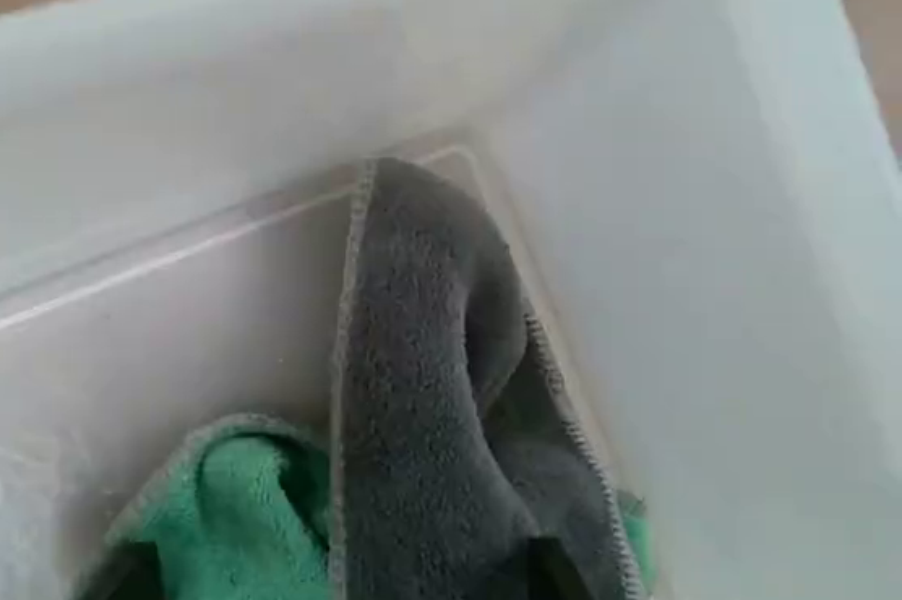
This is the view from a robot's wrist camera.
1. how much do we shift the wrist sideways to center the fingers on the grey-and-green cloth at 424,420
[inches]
Right by 0.7 in.
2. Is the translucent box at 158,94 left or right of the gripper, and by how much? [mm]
Left by 25 mm.
